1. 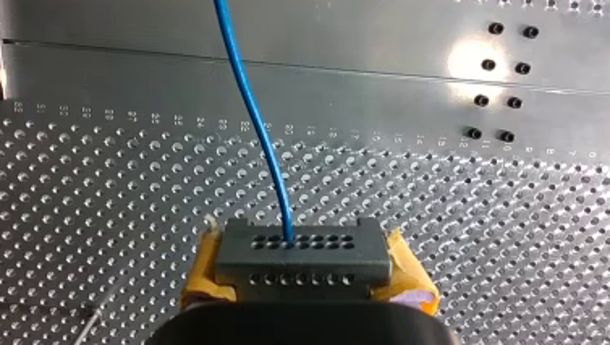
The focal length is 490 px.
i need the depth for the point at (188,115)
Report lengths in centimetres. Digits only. 43.3
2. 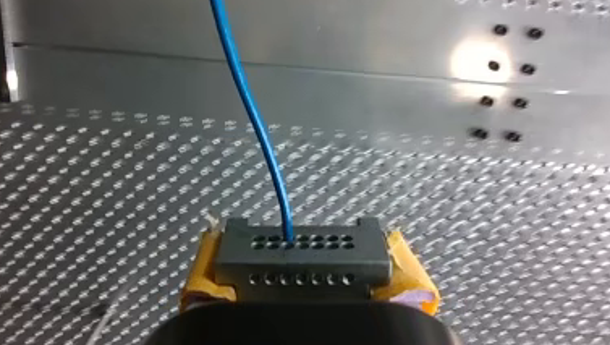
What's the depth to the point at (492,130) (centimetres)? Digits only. 44.6
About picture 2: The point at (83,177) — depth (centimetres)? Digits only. 45.0
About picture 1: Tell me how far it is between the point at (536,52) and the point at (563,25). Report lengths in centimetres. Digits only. 3.0
